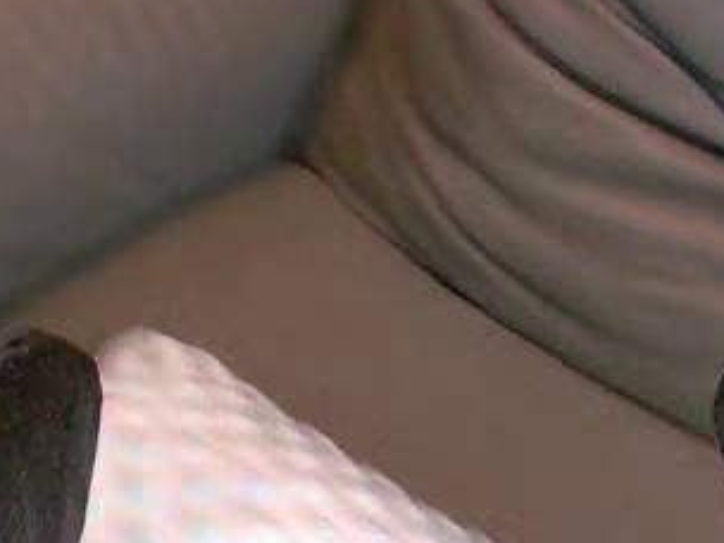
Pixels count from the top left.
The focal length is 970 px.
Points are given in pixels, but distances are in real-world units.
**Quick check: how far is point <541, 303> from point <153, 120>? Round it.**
0.23 metres

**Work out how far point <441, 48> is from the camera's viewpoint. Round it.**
Looks like 0.51 metres.

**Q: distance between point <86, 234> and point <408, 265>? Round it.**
It comes to 0.18 metres.

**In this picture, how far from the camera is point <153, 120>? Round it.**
Maybe 0.52 metres.

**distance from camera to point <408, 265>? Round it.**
Depth: 0.56 metres.

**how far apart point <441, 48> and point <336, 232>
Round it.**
The distance is about 0.13 metres.

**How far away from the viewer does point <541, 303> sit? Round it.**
It's roughly 0.52 metres from the lens.

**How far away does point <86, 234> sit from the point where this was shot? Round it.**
Around 0.52 metres.

